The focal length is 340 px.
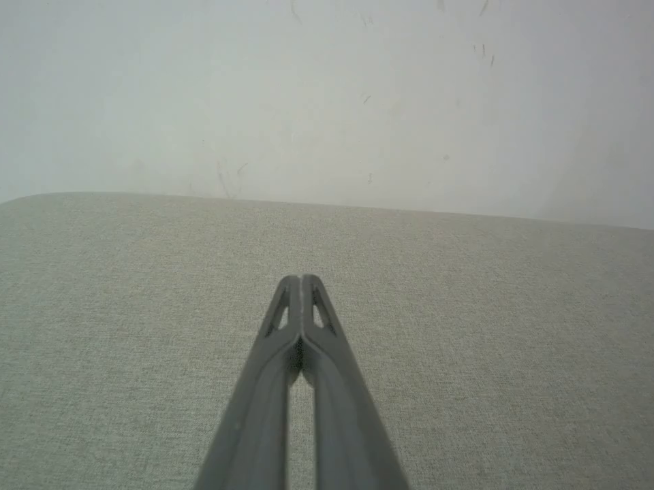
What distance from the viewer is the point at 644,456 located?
0.623 feet

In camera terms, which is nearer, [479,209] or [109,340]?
[109,340]

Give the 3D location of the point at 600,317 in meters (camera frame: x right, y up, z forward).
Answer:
(0.220, -0.058, 0.274)

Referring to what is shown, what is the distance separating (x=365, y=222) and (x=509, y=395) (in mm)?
228

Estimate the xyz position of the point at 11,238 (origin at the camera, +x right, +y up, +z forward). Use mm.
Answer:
(-325, 6, 322)

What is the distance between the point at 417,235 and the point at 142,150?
0.490 metres

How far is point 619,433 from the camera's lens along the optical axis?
7.85 inches

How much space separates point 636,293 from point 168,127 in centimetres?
64.2

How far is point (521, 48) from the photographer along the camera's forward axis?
50.1cm

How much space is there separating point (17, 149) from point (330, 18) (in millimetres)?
583

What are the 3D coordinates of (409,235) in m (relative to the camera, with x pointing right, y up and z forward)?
(0.089, 0.011, 0.372)

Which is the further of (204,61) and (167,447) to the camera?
(204,61)

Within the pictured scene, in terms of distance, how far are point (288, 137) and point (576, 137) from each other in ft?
1.650

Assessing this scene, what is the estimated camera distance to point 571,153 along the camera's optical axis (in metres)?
0.603

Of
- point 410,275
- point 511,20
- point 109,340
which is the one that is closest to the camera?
point 109,340

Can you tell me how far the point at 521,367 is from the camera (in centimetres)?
23.1

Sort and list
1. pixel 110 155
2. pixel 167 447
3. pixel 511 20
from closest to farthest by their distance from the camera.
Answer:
pixel 167 447
pixel 511 20
pixel 110 155

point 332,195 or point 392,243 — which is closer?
point 392,243

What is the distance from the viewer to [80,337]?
221 millimetres

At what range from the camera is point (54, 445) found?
0.166 meters

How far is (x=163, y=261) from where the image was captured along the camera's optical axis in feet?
0.991

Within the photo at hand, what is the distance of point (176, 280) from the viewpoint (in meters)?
0.280

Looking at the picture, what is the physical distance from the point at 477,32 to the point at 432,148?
0.181 m
